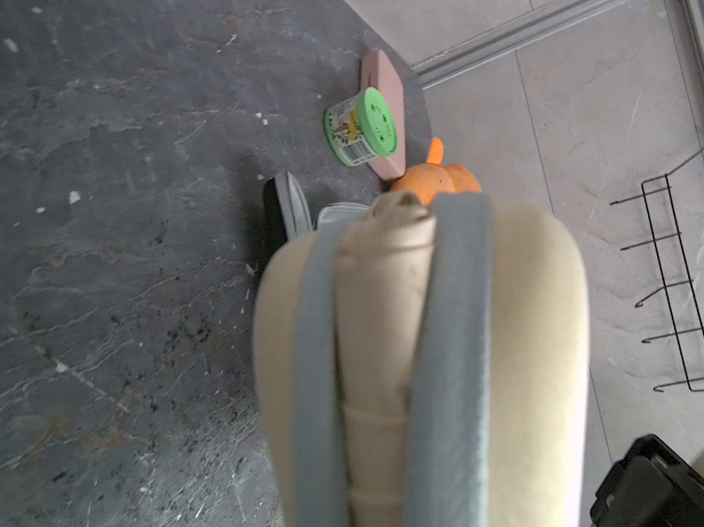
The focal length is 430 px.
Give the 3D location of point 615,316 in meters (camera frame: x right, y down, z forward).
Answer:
(0.470, 0.087, 0.678)

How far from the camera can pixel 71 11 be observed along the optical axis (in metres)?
0.268

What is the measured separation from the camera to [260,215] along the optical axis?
1.156 ft

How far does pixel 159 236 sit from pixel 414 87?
62.3 centimetres

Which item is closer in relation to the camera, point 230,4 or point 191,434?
point 191,434

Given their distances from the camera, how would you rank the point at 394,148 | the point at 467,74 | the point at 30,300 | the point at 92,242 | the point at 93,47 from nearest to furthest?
the point at 30,300
the point at 92,242
the point at 93,47
the point at 394,148
the point at 467,74

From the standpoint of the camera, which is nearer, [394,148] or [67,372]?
[67,372]

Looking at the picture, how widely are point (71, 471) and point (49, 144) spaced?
0.144 metres

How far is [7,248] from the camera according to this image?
21.8cm

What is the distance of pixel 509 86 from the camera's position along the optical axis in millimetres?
771

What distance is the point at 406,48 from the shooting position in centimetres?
76.1

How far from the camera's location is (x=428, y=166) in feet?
1.875

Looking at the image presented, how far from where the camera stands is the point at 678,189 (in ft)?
2.032

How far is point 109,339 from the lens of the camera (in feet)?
0.790

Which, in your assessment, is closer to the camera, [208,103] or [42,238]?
[42,238]

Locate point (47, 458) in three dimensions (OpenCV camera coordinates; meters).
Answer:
(-0.124, 0.078, 0.209)

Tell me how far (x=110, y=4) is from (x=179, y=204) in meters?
0.115

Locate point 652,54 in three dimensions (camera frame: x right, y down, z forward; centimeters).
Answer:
(50.6, -33.3, 63.6)

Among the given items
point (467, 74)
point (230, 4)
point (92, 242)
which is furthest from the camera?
point (467, 74)

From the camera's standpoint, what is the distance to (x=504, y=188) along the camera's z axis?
78.3 centimetres

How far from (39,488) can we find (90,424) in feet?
0.092

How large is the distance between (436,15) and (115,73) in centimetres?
56.0

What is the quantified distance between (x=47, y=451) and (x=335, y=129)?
1.114 ft
